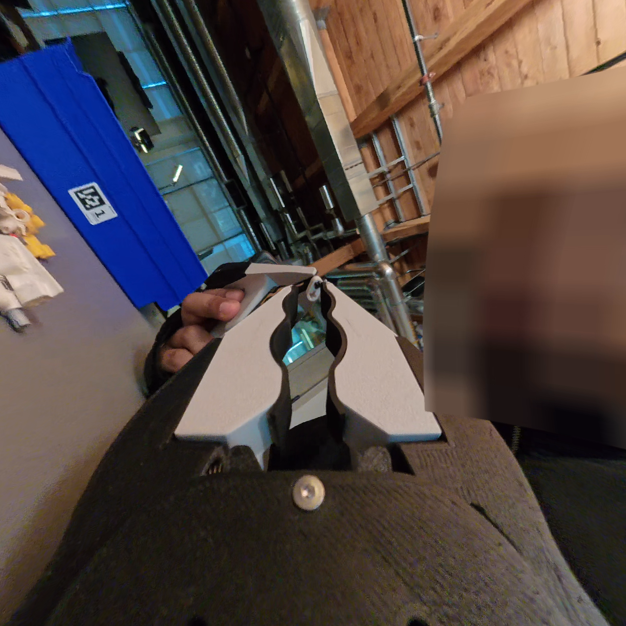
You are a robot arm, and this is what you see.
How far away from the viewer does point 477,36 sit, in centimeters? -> Approximately 181.8 cm.
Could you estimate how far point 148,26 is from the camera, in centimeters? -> About 479.1 cm.
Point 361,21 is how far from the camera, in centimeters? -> 257.6 cm from the camera.
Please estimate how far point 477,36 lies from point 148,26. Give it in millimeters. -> Estimated: 6050 mm.
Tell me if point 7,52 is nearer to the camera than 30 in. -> no
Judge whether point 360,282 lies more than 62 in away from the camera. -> yes
